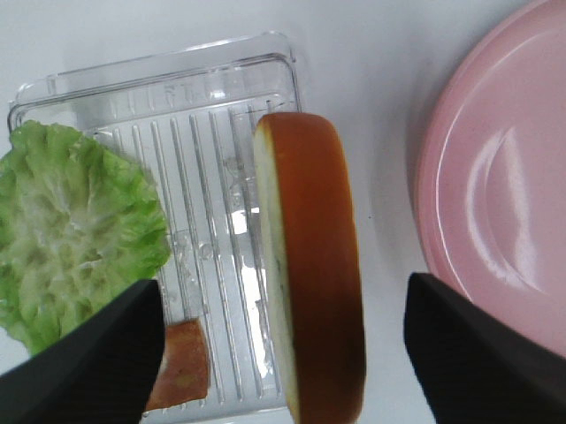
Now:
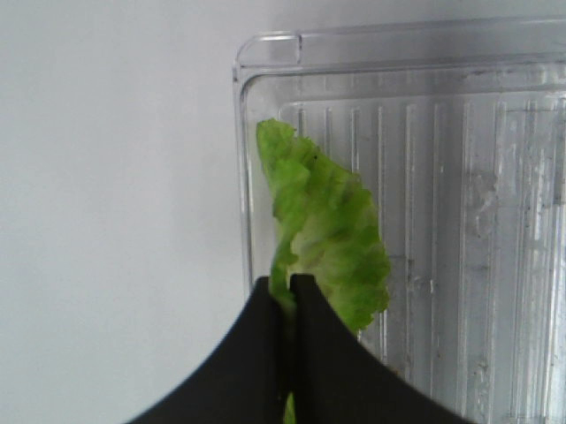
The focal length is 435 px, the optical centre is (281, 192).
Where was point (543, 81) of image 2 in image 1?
[253, 91]
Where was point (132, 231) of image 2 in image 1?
out of view
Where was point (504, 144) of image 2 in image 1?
[241, 137]
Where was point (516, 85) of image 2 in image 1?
[240, 96]
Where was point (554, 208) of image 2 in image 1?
hidden
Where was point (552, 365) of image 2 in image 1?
hidden
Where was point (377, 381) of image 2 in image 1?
on the gripper
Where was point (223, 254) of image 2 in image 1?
hidden
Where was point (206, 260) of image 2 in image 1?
hidden
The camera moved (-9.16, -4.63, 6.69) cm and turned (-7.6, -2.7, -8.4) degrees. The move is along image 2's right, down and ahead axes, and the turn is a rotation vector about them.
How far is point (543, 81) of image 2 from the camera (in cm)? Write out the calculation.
In image 1: (253, 91)
Lens distortion: small
Corrected for the turn = (253, 91) rotated by (7.6, 2.7, 8.4) degrees = (293, 27)
Disparity in x = 293 - 543 = -250 px
Pixels from centre = 293 - 281 = 12 px
Depth = (focal length * move right - pixels from centre * move ahead) / disparity = (435 * (-9.16) - 12 * 6.69) / (-250) = (-3984.6 - 80.28) / (-250) = -4064.88 / (-250) = 16.3 cm
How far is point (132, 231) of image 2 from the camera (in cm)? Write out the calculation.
In image 1: out of view, so can't triangulate
Estimated depth ≈ 19.6 cm
